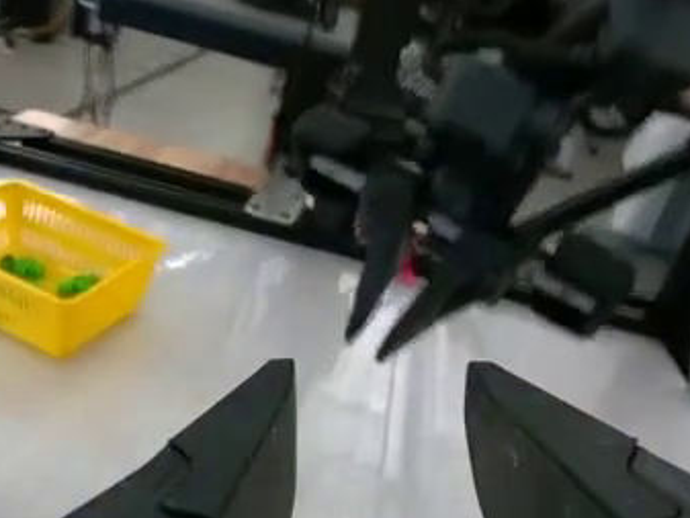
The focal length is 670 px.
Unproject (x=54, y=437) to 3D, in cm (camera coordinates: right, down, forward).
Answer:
(-17.0, 10.4, 37.8)

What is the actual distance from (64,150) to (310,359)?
387 millimetres

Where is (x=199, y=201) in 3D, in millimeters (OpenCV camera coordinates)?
(-149, -58, 674)

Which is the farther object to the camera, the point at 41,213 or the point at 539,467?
the point at 41,213

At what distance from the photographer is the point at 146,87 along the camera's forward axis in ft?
11.922

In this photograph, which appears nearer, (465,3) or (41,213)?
(465,3)

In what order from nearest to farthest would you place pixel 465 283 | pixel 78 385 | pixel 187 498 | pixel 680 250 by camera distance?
1. pixel 187 498
2. pixel 465 283
3. pixel 78 385
4. pixel 680 250

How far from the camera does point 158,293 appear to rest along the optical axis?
0.532 m

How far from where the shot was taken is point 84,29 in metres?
1.043

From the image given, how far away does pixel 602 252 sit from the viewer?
31.7cm

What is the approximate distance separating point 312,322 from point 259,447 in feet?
1.573

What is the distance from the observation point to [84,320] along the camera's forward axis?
43.5 cm

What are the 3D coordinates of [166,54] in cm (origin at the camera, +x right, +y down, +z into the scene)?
(-115.3, -132.0, 426.5)

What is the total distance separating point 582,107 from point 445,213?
3.22 inches

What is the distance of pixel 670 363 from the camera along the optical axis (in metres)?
0.643

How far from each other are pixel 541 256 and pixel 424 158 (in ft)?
0.252

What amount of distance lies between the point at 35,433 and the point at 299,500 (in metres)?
0.159

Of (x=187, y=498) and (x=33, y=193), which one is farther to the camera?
(x=33, y=193)

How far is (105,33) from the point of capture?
104.3cm

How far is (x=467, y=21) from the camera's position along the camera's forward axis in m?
0.376

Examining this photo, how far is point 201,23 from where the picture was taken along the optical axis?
3.114 feet

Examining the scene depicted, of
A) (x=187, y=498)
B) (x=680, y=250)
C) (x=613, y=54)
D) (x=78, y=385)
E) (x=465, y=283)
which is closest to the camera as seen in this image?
(x=187, y=498)

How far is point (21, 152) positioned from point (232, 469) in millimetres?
696
